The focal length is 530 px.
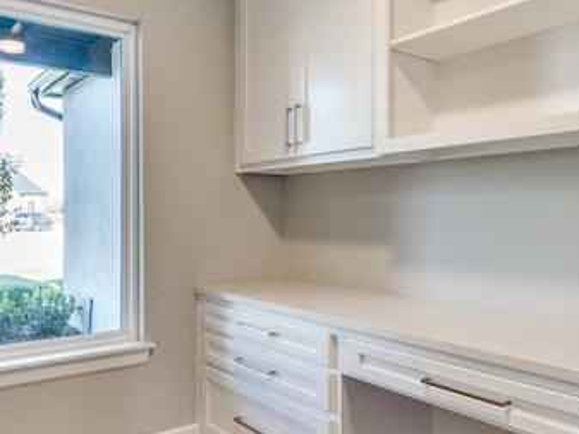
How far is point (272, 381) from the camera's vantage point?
82.8 inches

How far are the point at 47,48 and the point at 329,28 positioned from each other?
1.23m

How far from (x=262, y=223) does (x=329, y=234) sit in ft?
1.34

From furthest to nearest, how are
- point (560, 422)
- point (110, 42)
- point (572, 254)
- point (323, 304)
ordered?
point (110, 42) > point (323, 304) > point (572, 254) > point (560, 422)

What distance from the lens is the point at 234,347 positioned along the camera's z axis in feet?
7.68

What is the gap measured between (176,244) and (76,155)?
2.00ft

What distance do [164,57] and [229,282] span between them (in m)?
1.15

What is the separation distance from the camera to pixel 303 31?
2.28m

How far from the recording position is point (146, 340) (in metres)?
2.48

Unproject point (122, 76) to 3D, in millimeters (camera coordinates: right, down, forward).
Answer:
(-780, -659, 2478)

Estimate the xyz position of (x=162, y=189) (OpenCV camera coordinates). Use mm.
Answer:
(-605, -131, 2519)

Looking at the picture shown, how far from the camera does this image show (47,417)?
87.0 inches

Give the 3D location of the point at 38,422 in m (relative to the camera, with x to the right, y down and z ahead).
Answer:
(-1.04, 0.85, 2.19)

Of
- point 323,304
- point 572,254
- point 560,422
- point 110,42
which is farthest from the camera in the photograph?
point 110,42

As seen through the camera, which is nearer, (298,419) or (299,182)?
(298,419)

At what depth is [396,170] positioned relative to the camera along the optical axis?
230cm

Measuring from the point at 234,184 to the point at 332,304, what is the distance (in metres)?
0.96

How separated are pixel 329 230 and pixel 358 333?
3.12 ft

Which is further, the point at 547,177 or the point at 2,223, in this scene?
the point at 2,223

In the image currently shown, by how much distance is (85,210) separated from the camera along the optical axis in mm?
2401

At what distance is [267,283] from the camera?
2.70 metres

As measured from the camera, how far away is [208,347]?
100 inches

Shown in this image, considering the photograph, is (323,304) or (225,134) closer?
(323,304)
